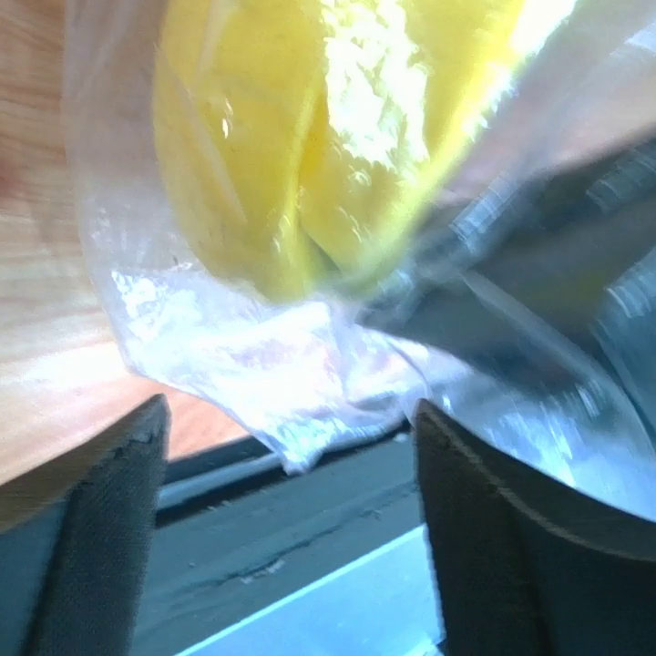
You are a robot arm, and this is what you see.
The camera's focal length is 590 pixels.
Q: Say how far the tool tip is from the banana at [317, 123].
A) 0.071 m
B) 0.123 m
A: A) 0.071 m
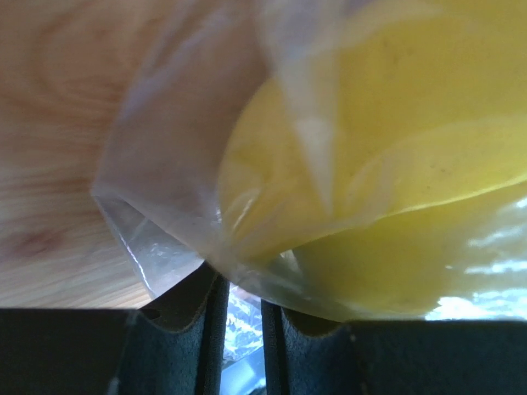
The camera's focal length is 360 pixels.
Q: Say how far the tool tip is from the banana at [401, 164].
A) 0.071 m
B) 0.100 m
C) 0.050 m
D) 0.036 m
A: A) 0.071 m
